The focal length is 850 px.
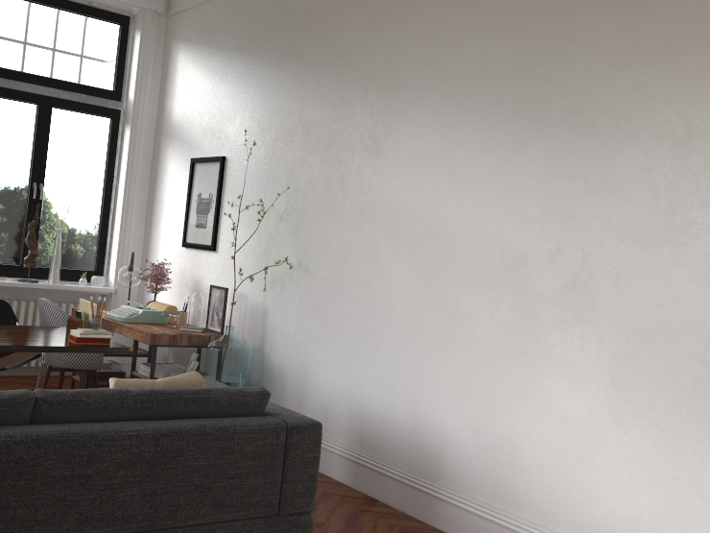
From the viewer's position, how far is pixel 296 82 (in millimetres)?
6481

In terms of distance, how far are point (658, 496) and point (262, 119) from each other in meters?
4.39

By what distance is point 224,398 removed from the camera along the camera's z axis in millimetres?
4106

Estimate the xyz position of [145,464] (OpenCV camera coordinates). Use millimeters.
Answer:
(-895, 846, 3715)

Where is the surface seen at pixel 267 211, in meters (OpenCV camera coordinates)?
(-0.68, -0.43, 6.69)

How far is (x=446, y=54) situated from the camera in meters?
5.08

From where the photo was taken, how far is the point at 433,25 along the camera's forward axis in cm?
521

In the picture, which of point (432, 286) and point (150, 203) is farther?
point (150, 203)

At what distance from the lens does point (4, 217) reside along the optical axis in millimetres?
8162

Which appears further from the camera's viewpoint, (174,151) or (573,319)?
(174,151)

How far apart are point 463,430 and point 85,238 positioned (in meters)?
5.22

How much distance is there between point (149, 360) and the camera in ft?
25.7

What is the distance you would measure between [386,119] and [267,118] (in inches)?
62.5

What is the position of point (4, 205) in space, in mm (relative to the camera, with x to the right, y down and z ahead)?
(-3267, -575, 8148)

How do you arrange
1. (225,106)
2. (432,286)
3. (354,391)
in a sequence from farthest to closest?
(225,106)
(354,391)
(432,286)

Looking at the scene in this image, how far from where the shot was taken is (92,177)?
8.60 m

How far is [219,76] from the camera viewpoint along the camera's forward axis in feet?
24.9

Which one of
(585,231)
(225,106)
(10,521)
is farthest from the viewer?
(225,106)

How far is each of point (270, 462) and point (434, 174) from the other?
2.00 metres

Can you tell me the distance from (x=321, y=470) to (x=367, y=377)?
0.79 metres

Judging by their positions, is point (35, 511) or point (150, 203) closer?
point (35, 511)

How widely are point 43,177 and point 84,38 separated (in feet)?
4.65

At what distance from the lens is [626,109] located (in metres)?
3.98
